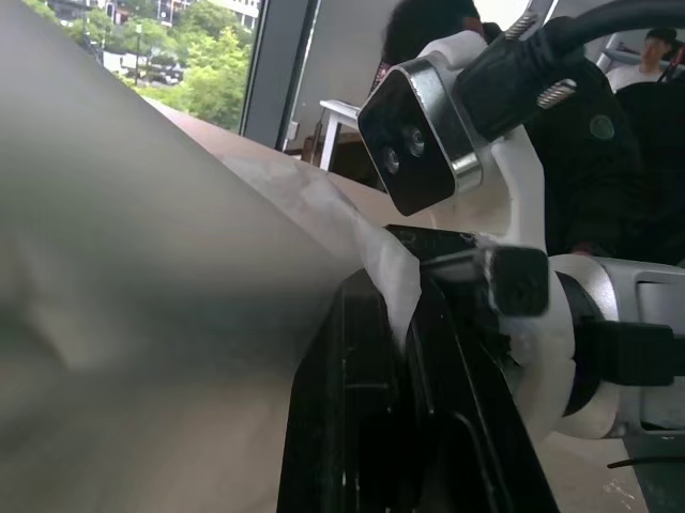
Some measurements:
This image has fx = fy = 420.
<question>Determine whether the spot at pixel (632, 405) is positioned farther from the camera than the spot at pixel (283, 189). Yes or no?</question>
<answer>Yes</answer>
<question>Estimate depth: the spot at pixel (225, 350). In inches, please. Roughly is fine.</question>
<answer>About 3 inches</answer>
<question>Which is the more faraway one, the spot at pixel (408, 130) or the spot at pixel (231, 302)?</question>
<answer>The spot at pixel (408, 130)</answer>
<question>What's the distance to the spot at pixel (541, 311) from the camera position? In inches, please. Roughly is fine.</question>
<answer>About 4 inches</answer>
<question>How far are the spot at pixel (283, 189) and the spot at pixel (442, 375) from each other? In inches, please. Roughly is fine.</question>
<answer>About 2 inches</answer>
<question>How distant is the spot at pixel (632, 405) from the spot at pixel (541, 311)? In inches, please. Roughly is fine.</question>
<answer>About 3 inches</answer>
<question>Any idea how far the spot at pixel (408, 130) is from the spot at pixel (225, 350)? In inches, please. Roughly is fine.</question>
<answer>About 3 inches</answer>
